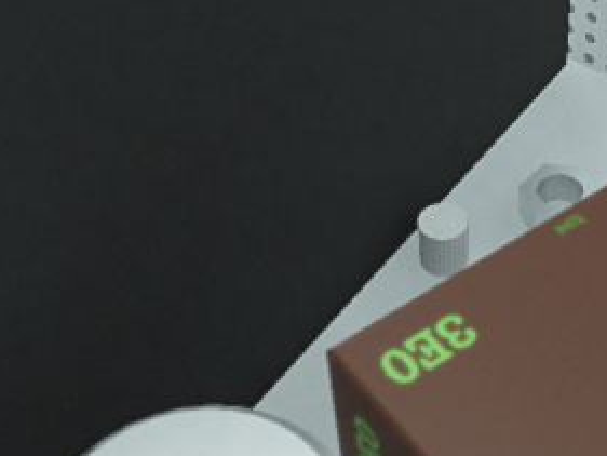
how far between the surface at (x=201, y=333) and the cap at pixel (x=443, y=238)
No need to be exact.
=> 10 centimeters
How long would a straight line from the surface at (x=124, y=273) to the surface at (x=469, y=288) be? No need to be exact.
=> 15 centimeters
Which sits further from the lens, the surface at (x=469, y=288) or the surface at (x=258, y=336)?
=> the surface at (x=258, y=336)
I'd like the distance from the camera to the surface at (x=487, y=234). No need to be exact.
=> 50 centimeters
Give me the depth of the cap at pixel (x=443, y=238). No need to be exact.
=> 47 centimeters
